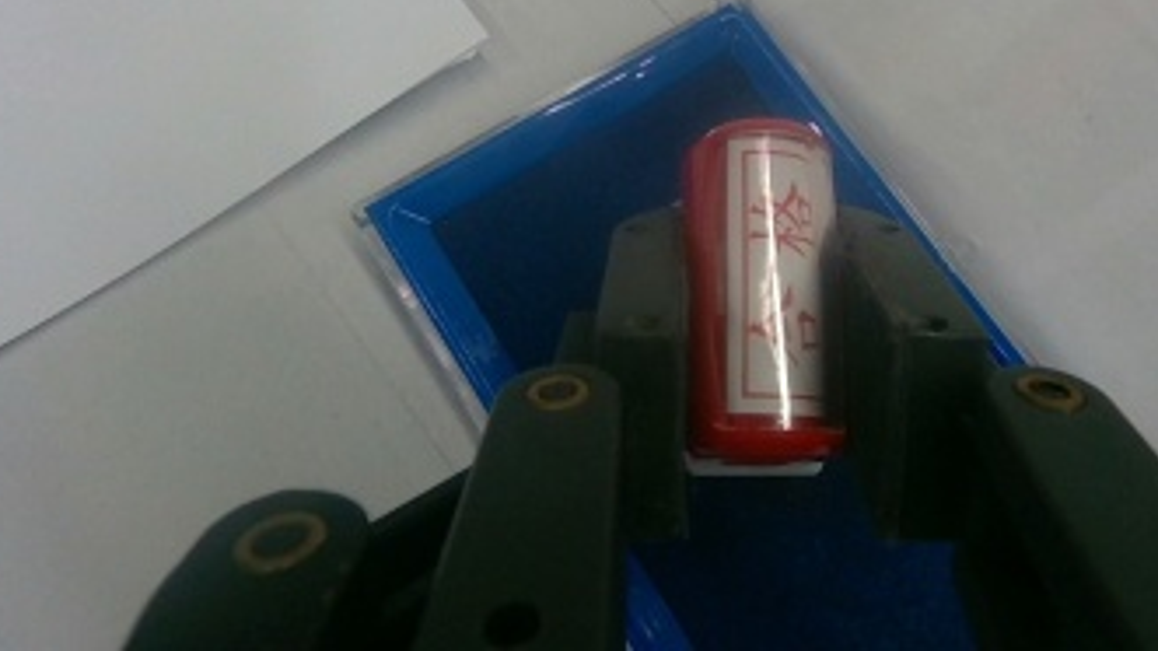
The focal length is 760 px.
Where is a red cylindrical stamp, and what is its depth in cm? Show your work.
Location: (757, 166)
Endpoints: (760, 120), (766, 463)
Size in the image = sqrt((766 - 760)**2 + (463 - 120)**2) = 343 px
Physical size ~ 4.0 cm
Depth = focal length * physical size / size in the image = 760 * 4.0 / 343 = 8.9 cm
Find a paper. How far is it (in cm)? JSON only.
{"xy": [201, 1], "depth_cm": 15.8}
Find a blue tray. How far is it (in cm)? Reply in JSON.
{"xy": [785, 575], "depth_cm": 12.3}
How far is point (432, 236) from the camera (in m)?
0.133
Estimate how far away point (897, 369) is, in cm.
7.4
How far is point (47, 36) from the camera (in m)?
0.153
